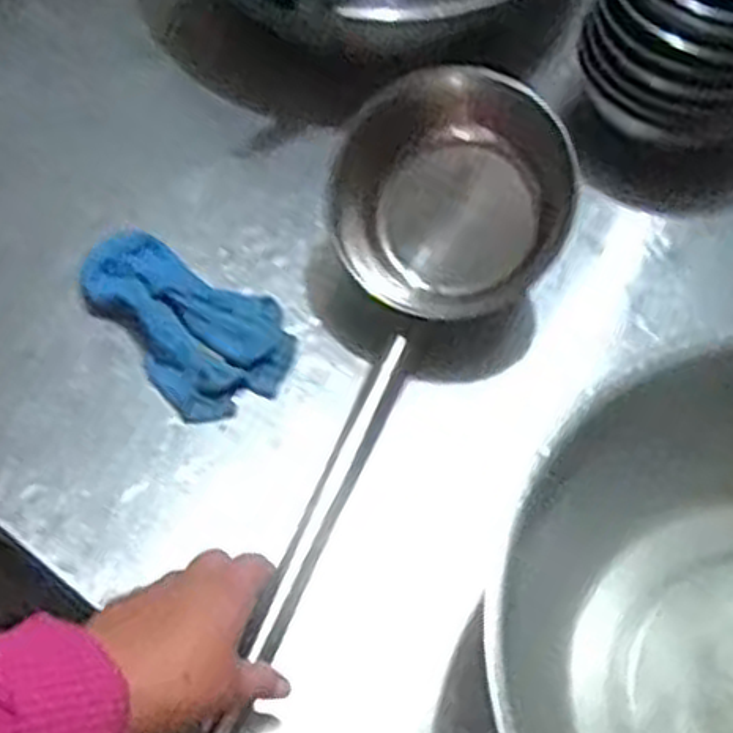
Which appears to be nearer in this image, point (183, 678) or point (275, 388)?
point (183, 678)

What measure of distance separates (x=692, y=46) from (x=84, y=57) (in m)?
0.461

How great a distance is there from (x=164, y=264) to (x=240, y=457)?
0.151 m

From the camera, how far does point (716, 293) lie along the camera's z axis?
2.523 ft

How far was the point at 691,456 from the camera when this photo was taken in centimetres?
61.9

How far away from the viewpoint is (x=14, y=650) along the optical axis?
1.479ft

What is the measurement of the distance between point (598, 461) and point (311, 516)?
17.3 centimetres

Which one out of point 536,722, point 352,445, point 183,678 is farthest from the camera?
point 352,445

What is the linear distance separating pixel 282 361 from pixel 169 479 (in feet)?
0.369

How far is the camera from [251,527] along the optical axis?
0.674 m

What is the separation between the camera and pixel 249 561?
0.588m

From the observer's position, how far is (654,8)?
29.76 inches

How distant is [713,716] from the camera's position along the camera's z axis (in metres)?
0.613

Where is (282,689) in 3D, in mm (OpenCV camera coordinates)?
(-47, 181, 581)

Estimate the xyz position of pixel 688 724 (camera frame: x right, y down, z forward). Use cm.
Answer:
(17.7, 20.0, 60.8)

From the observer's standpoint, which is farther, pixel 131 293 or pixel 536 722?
pixel 131 293

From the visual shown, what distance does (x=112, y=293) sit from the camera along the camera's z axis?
2.361 feet

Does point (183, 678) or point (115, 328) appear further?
point (115, 328)

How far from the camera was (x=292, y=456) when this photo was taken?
0.697 m

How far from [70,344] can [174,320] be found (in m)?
0.079

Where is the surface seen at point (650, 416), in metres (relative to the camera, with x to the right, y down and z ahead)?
(0.154, 0.028, 0.604)

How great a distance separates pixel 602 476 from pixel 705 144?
1.058 ft

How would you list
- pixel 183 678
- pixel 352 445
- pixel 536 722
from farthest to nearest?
pixel 352 445 → pixel 536 722 → pixel 183 678
